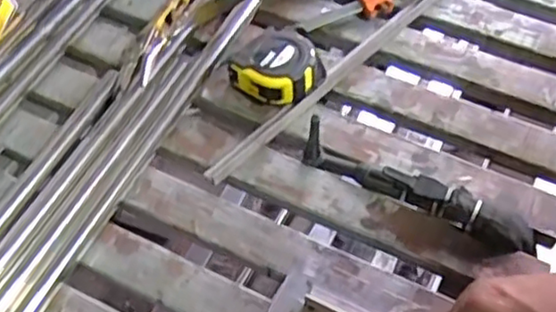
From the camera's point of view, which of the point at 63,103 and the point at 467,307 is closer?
the point at 467,307

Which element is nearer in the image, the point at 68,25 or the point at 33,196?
the point at 33,196

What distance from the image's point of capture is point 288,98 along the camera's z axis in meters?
0.732

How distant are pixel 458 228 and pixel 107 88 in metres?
0.410

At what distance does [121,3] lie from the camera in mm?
857

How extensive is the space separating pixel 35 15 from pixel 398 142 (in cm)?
49.8

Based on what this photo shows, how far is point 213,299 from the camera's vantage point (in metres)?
0.632

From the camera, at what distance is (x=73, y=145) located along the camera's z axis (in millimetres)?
745

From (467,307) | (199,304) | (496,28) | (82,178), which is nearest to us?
(467,307)

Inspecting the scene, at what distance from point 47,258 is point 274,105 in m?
0.290

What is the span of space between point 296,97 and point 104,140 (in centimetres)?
21.5

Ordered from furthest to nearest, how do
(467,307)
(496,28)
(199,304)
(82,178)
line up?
(496,28) > (82,178) > (199,304) > (467,307)

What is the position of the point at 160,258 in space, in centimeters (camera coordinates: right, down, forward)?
(-11.7, 10.2, 65.7)

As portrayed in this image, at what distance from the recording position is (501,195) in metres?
0.688

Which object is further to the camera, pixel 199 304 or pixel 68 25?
pixel 68 25

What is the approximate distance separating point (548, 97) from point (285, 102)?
0.295 m

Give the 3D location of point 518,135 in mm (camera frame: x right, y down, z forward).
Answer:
(260, -23, 721)

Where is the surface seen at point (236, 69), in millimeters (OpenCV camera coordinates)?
(-47, -96, 740)

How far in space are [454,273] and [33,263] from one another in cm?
42.1

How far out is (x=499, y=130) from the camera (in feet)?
2.377

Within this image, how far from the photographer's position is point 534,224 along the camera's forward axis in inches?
26.41

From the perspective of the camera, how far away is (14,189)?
0.727 meters

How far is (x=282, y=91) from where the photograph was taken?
0.727 metres
